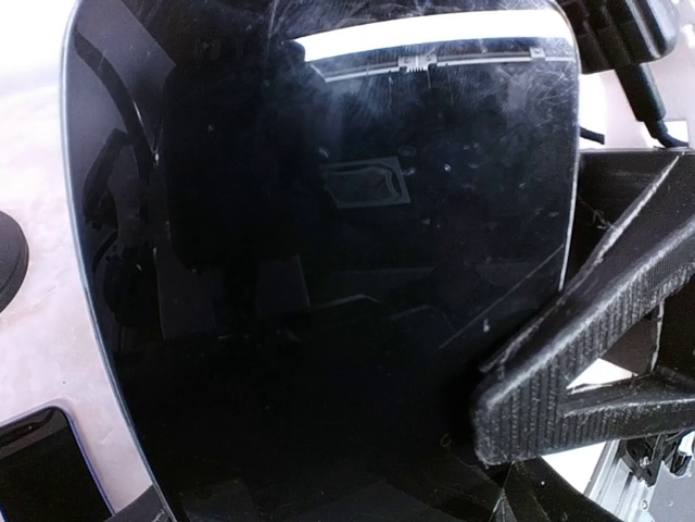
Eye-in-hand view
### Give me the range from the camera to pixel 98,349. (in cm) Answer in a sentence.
The distance between the lens and pixel 98,349 is 21.3 cm.

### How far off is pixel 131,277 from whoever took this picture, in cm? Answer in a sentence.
Pixel 131,277 has a depth from the camera of 4.6 cm.

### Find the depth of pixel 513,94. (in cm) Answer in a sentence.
Measured from the camera, pixel 513,94 is 4.9 cm away.

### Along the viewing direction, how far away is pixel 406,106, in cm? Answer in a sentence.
Pixel 406,106 lies at roughly 4.8 cm from the camera.

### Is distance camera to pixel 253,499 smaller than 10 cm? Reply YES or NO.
YES

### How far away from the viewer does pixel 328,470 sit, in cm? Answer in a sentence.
The camera's distance to pixel 328,470 comes out to 6.5 cm.

